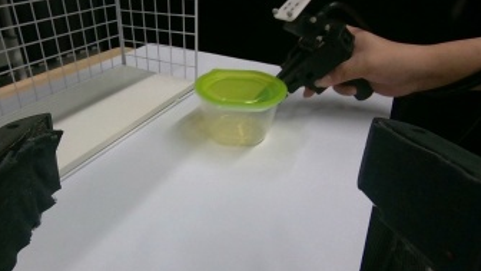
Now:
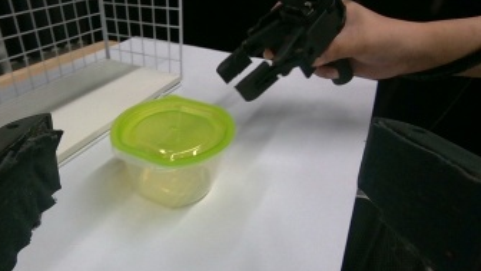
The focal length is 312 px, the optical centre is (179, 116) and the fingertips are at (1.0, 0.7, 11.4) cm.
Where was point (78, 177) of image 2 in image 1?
[92, 181]
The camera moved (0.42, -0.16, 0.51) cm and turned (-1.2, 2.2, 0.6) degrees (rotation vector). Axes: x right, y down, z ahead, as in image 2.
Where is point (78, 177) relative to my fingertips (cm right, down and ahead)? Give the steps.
Same point in image 1: (92, 181)
Lens distortion: small
Corrected for the turn = (92, 181) rotated by (1.2, -2.2, -0.6) degrees = (80, 176)
Parallax in x = 80 - 78 = 2 px, too small to triangulate
Depth by eye ≈ 30.6 cm
Right of the camera = (x - centre x) * depth / focal length = (78 - 179) * 30.6 / 312 = -9.9 cm
Down from the camera = (y - centre y) * depth / focal length = (177 - 116) * 30.6 / 312 = 6.0 cm
Offset = (right, down, depth) - fingertips = (-9.9, 6.0, 30.6) - (1.0, 0.7, 11.4) = (-10.9, 5.3, 19.2) cm
Between the fingers? no
